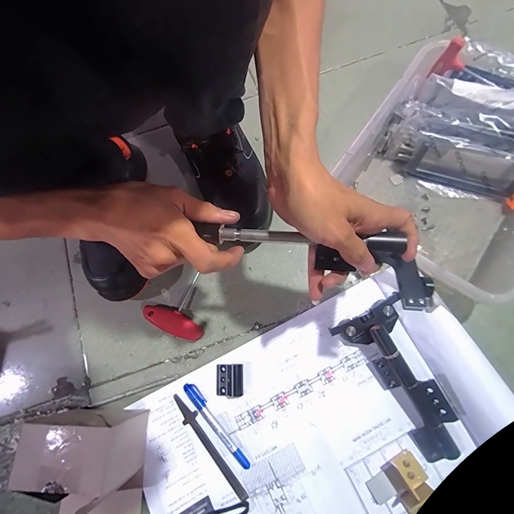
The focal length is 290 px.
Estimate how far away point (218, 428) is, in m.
0.38
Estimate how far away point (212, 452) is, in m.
0.38
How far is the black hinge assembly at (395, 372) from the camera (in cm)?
36.8
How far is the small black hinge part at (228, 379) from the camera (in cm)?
39.8
